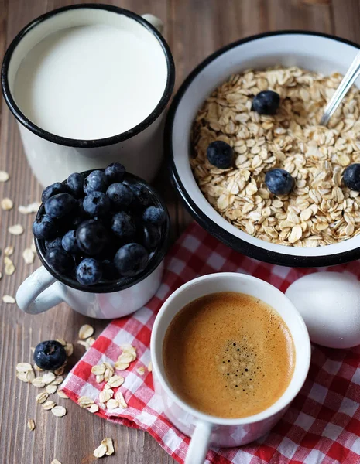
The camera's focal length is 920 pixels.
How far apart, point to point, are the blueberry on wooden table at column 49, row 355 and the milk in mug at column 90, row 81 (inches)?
about 5.9 in
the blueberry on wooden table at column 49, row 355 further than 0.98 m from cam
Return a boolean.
false
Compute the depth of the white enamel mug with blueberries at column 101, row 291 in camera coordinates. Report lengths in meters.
about 0.464 m
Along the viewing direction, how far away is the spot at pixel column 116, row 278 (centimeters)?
about 46.4 cm
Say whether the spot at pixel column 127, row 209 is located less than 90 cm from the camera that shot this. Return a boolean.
true
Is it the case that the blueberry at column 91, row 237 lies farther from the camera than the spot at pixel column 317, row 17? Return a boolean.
false
